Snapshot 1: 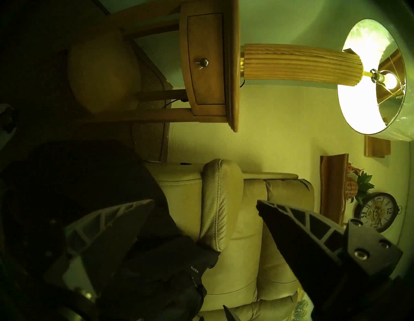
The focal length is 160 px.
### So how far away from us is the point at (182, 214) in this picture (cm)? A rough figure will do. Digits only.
25

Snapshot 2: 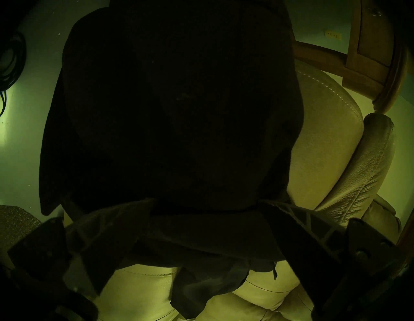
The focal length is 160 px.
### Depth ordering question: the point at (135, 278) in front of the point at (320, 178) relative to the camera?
no

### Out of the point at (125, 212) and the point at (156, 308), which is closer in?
point at (125, 212)

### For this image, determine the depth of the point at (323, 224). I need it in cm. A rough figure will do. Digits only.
7

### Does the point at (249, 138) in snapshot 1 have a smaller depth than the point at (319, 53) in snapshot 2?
no

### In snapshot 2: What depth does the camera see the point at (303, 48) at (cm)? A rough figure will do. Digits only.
33

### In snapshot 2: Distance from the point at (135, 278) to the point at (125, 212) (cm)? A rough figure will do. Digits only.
18

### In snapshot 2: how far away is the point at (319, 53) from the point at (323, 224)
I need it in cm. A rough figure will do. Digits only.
43

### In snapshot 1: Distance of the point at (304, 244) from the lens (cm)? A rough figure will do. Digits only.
6

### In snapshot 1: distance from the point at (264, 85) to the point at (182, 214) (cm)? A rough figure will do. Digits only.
138

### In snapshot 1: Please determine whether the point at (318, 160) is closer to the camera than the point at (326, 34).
no

